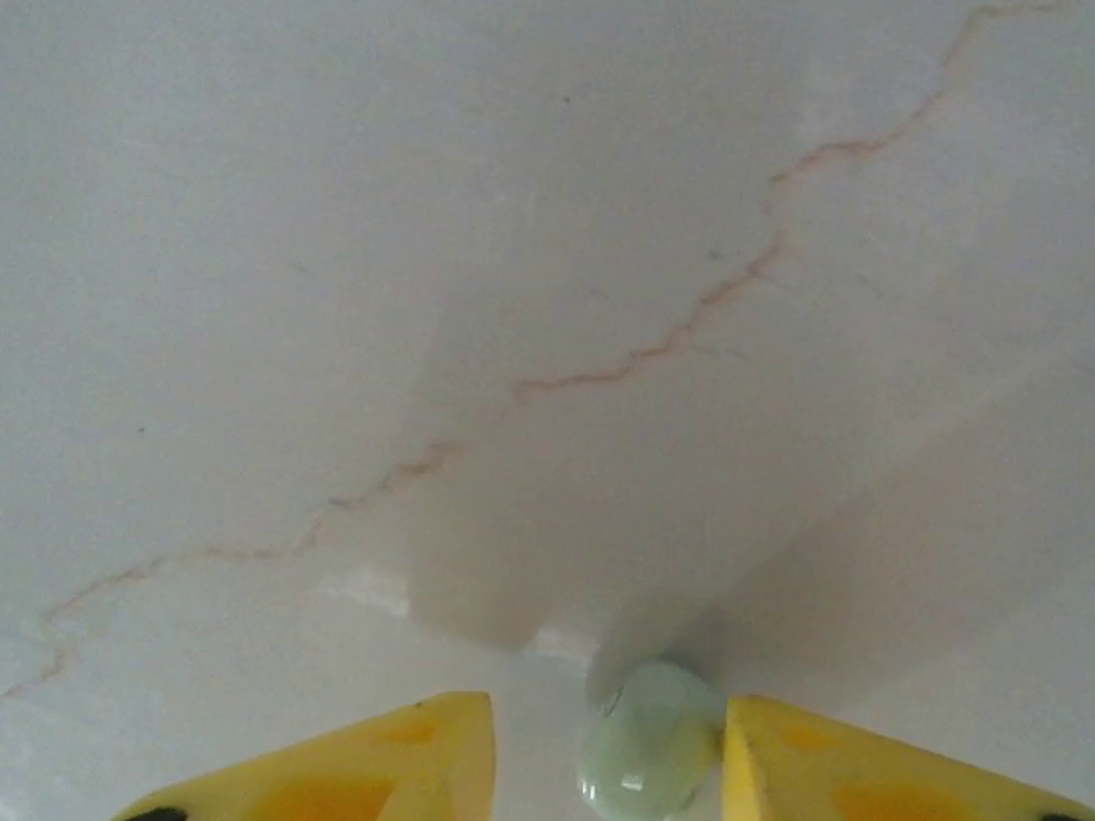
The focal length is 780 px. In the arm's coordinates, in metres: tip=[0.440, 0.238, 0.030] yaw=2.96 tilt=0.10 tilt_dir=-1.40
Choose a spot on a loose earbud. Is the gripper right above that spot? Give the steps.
Loose earbud: at (650, 758)
Going straight down, the gripper lands at: (607, 729)
Error right in the picture ≈ 0.005 m
Error up in the picture ≈ 0.000 m
Picture right, in the arm's axes = (cos(yaw), sin(yaw)) = (cos(2.96), sin(2.96)) = (-0.984, 0.181)
Picture up, in the arm's axes = (-sin(yaw), cos(yaw)) = (-0.181, -0.984)
Move = error right × picture right + error up × picture up = 0.005 × (-0.984, 0.181) + 0.000 × (-0.181, -0.984) = (-0.005, 0.001) m
Goal = tip + move = (0.440, 0.238) + (-0.005, 0.001) = (0.435, 0.239) m
Distance to move = √((-0.005)² + 0.001²) = 0.005 m
Lined up (within 0.02 m)? 0.005 < 0.02, so yes
